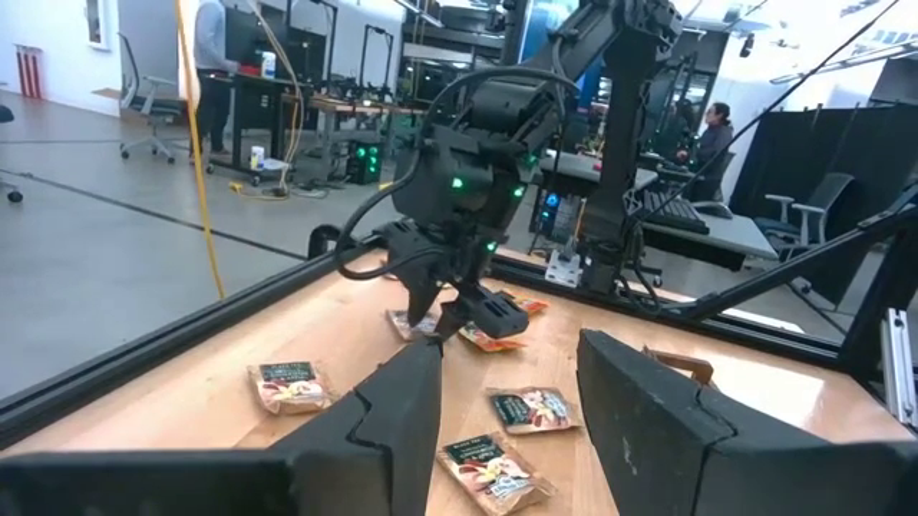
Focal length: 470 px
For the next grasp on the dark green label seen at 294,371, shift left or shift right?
left
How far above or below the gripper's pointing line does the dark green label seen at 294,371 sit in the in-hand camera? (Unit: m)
down: 0.173 metres
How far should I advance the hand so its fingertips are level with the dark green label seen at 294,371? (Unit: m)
0.252 metres
